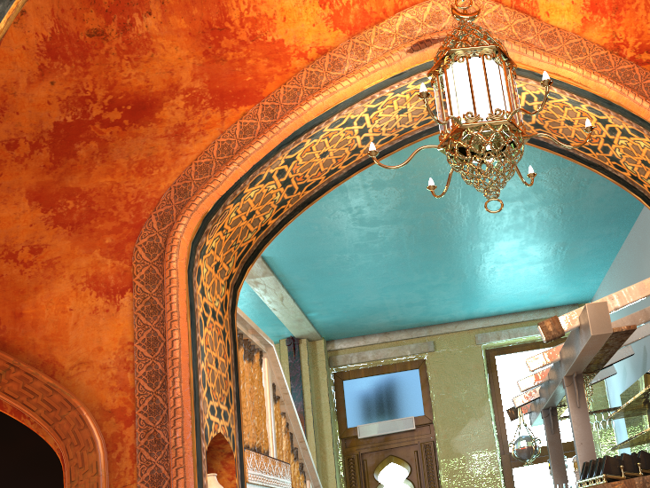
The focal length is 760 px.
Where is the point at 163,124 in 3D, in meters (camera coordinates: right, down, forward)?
(-1.02, -0.77, 5.63)

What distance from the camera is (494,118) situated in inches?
159

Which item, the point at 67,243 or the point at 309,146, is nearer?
the point at 67,243

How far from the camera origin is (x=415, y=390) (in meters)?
12.6

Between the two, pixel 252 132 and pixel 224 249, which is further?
pixel 224 249

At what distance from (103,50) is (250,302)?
17.4 feet

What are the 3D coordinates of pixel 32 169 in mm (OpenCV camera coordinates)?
(-1782, -449, 5647)

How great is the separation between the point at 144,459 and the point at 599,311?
10.5 ft

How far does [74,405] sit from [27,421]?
275 millimetres

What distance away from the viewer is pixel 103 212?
5460 millimetres

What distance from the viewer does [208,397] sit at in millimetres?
5285

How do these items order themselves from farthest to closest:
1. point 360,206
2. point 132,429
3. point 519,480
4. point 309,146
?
1. point 519,480
2. point 360,206
3. point 309,146
4. point 132,429

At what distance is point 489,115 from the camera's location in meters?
4.04

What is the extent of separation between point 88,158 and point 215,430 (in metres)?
1.95

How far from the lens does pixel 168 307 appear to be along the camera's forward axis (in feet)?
16.7

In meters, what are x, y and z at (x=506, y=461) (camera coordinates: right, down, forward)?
(2.86, 3.52, 11.81)

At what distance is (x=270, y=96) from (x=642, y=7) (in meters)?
2.72

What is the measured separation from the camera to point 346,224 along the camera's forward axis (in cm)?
846

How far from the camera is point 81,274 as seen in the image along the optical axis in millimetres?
5329

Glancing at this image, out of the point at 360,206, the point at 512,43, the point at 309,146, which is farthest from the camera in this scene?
the point at 360,206

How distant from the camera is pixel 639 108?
5.09 m

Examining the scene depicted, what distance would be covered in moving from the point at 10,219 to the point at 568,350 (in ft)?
14.1

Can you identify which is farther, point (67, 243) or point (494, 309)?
point (494, 309)
